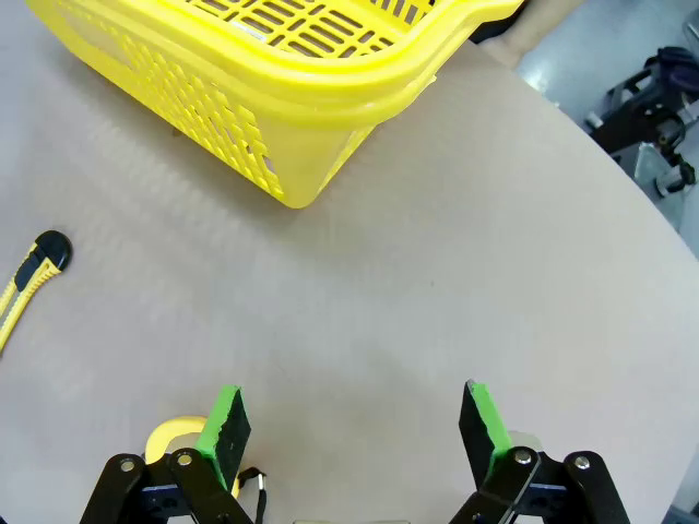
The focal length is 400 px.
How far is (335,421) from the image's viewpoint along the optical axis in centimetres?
24.3

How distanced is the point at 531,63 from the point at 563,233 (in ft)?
5.594

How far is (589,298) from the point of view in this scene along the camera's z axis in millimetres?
286

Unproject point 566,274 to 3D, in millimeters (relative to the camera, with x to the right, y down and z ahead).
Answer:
(175, 2, 287)

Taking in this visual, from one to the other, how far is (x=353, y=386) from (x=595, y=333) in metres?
0.205

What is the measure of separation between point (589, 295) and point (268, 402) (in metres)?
0.263

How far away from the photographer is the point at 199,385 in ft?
0.773

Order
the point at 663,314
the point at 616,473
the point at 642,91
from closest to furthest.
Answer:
the point at 616,473
the point at 663,314
the point at 642,91

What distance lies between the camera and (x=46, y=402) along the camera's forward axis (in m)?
0.215

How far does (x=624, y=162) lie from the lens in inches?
40.63

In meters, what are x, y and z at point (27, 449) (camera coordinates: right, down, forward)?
(-0.242, 0.134, 0.204)

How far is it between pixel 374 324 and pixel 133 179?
0.201 m

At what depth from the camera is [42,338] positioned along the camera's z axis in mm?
223

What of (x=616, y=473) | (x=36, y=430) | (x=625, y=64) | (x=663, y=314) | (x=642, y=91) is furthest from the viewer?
(x=625, y=64)

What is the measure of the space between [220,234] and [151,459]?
0.503 ft

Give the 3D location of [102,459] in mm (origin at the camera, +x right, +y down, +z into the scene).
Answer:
(-171, 130, 215)

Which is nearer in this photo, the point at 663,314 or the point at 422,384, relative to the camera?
the point at 422,384

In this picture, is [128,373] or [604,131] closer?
[128,373]

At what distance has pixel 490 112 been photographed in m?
0.305

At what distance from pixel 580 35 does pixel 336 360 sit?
2382 millimetres

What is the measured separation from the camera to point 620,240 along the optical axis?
0.993 ft

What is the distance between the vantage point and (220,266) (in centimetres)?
25.2

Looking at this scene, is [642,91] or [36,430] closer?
[36,430]
